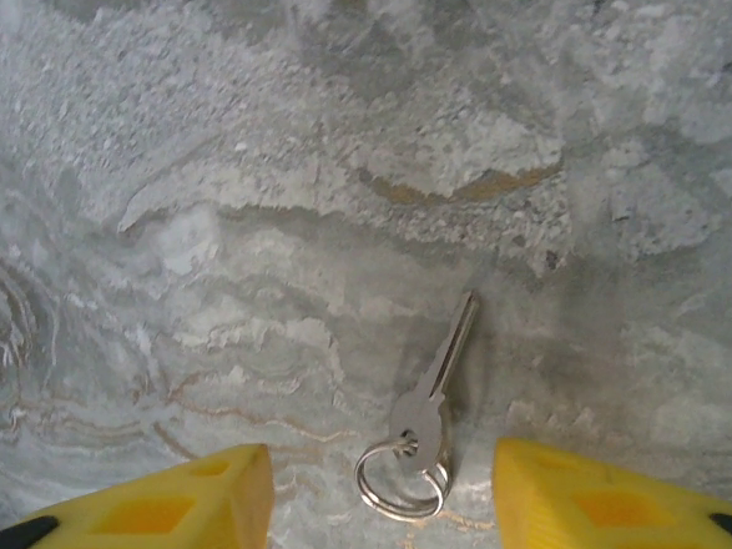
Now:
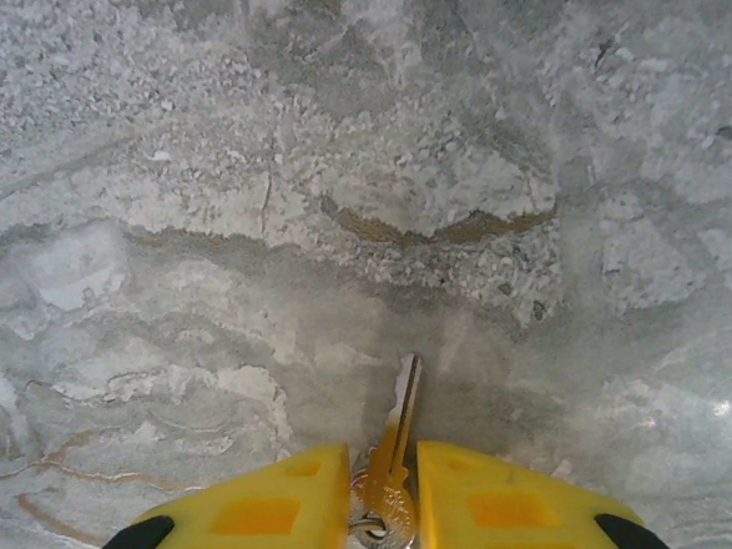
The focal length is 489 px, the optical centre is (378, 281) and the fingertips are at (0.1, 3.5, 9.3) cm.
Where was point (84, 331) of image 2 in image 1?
[192, 291]
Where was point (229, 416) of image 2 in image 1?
[296, 361]
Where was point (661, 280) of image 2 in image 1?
[673, 224]
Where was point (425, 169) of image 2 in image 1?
[442, 136]
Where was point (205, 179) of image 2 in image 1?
[271, 162]
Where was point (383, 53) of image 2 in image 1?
[402, 39]
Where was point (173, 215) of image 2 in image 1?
[250, 193]
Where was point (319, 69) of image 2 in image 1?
[353, 60]
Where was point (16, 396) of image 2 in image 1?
[150, 344]
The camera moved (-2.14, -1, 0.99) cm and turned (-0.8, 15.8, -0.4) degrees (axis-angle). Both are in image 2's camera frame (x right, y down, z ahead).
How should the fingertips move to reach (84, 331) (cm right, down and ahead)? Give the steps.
Same point in image 1: (192, 291)
Lens distortion: small
Without the rotation = (192, 291) rotated by (0.8, -15.8, 0.4) degrees = (15, 283)
Shift in x = 15 − 84 = -69 px
Pixels from centre = 15 − 378 = -363 px
Depth = (focal length × move right − pixels from centre × move ahead) / shift = (489 × (-2.14) − (-363) × 0.99) / (-69) = (-1046.46 − (-359.37)) / (-69) = -687.09 / (-69) = 10.0 cm
Right of the camera = (x − centre x) × depth / focal length = (84 − 378) × 10.0 / 489 = -6.0 cm
Down from the camera = (y − centre y) × depth / focal length = (331 − 281) × 10.0 / 489 = 1.0 cm
From the fingertips = (right, down, depth) − fingertips = (-6.0, 1.0, 10.0) − (0.1, 3.5, 9.3) = (-6.1, -2.5, 0.7) cm
Would the fingertips close on that exact spot? no
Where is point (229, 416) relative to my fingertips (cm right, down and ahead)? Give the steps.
Same point in image 1: (296, 361)
Lens distortion: small
Without the rotation = (296, 361) rotated by (0.8, -15.8, 0.4) degrees = (146, 360)
Shift in x = 146 − 229 = -83 px
Pixels from centre = 146 − 378 = -232 px
Depth = (focal length × move right − pixels from centre × move ahead) / shift = (489 × (-2.14) − (-232) × 0.99) / (-83) = (-1046.46 − (-229.68)) / (-83) = -816.78 / (-83) = 9.8 cm
Right of the camera = (x − centre x) × depth / focal length = (229 − 378) × 9.8 / 489 = -3.0 cm
Down from the camera = (y − centre y) × depth / focal length = (416 − 281) × 9.8 / 489 = 2.7 cm
From the fingertips = (right, down, depth) − fingertips = (-3.0, 2.7, 9.8) − (0.1, 3.5, 9.3) = (-3.1, -0.8, 0.5) cm
Would the fingertips close on that exact spot? maybe
